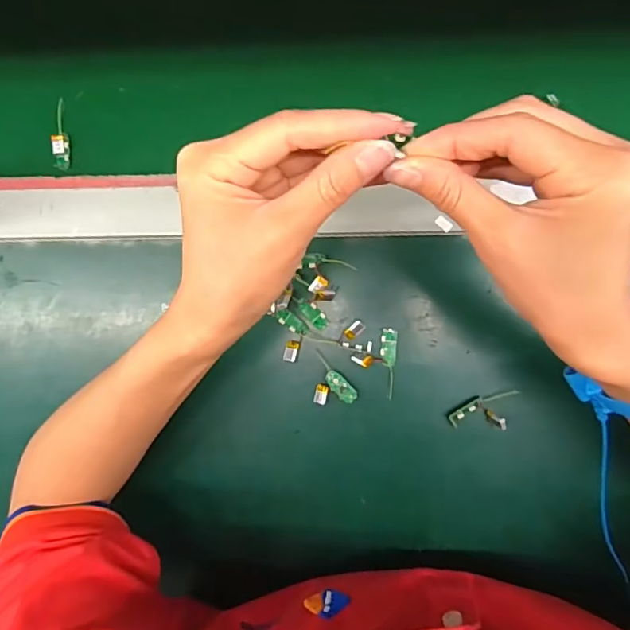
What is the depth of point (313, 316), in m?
0.382
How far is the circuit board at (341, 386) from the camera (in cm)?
37.9
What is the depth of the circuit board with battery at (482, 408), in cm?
37.2
